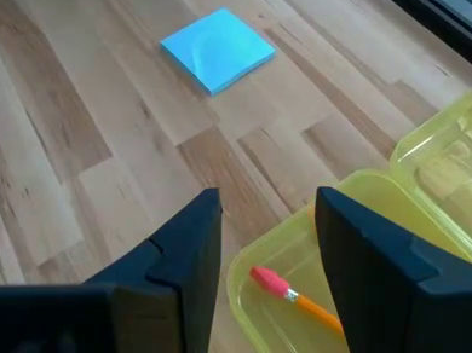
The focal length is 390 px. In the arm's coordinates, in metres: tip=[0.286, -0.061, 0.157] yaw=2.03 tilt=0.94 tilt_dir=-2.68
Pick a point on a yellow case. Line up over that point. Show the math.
Yellow case: pixel (471, 196)
Going straight down, the gripper lands at: (257, 309)
Gap right in the picture ≈ 0.164 m
Gap up in the picture ≈ 0.081 m
Picture right, in the arm's axes = (cos(yaw), sin(yaw)) = (cos(2.03), sin(2.03)) = (-0.443, 0.896)
Picture up, in the arm's axes = (-sin(yaw), cos(yaw)) = (-0.896, -0.443)
Move = gap right * picture right + gap up * picture up = 0.164 * (-0.443, 0.896) + 0.081 * (-0.896, -0.443) = (-0.145, 0.111) m
Goal = tip + move = (0.286, -0.061) + (-0.145, 0.111) = (0.141, 0.050) m
Length of the move = sqrt((-0.145)^2 + 0.111^2) = 0.183 m
Lined up to begin with (within 0.02 m)? 0.183 >= 0.02, so no
